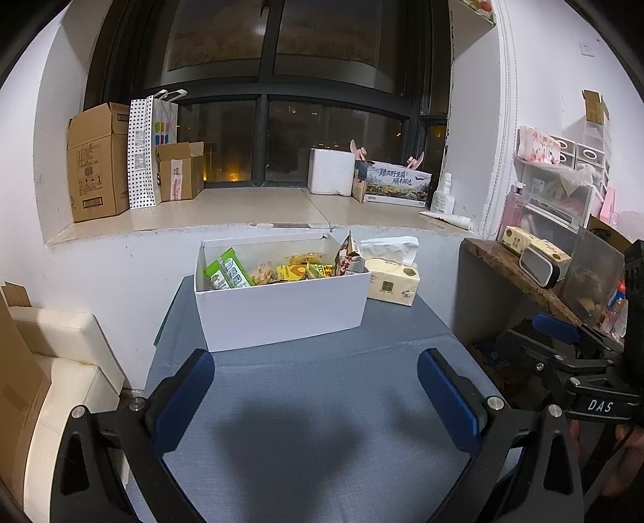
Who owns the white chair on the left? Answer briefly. Can't tell from the photo.
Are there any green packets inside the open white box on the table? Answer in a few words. Yes, there are.
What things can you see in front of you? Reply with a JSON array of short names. ["white open box", "snack packets", "tissue pack", "table with blue-grey cover", "cardboard boxes", "paper bag", "window", "windowsill", "white bottle", "clear storage drawers", "white chair", "black gripper arms"]
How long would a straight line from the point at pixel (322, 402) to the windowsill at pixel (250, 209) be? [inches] 21.6 in.
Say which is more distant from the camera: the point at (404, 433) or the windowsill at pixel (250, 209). The windowsill at pixel (250, 209).
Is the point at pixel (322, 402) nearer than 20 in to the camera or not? Yes.
